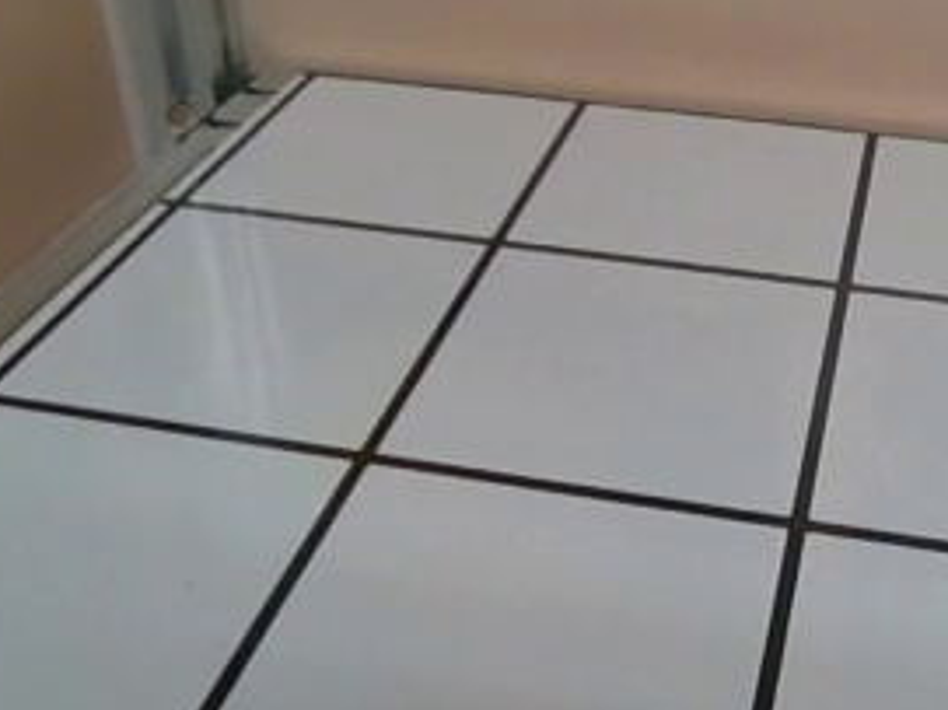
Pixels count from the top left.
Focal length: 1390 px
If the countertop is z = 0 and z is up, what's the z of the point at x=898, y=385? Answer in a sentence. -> Its height is 0.0 inches.
